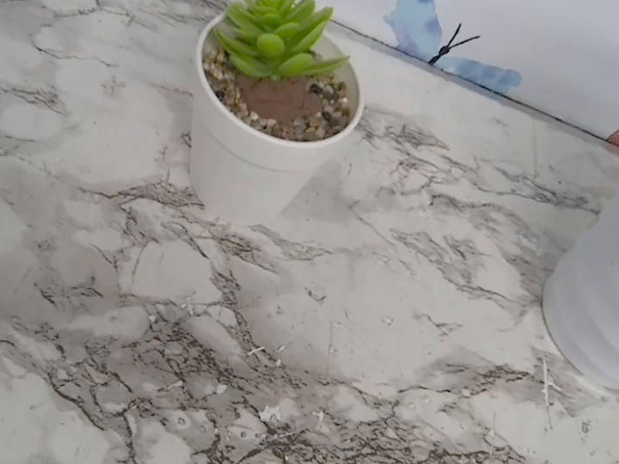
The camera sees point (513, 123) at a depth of 51.4 cm.
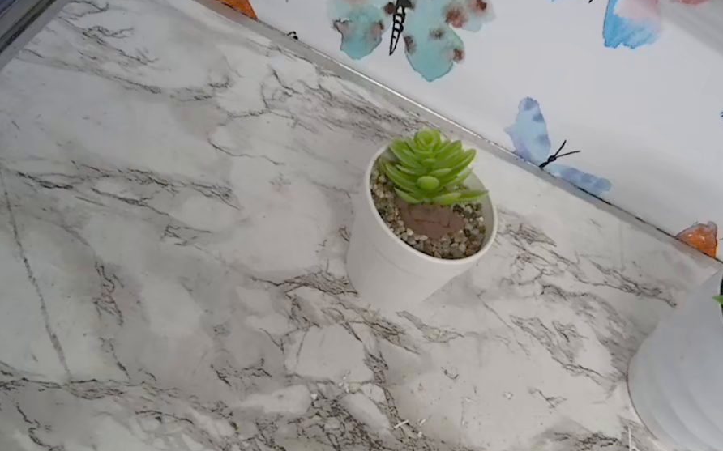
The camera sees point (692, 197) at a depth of 54.4 cm.
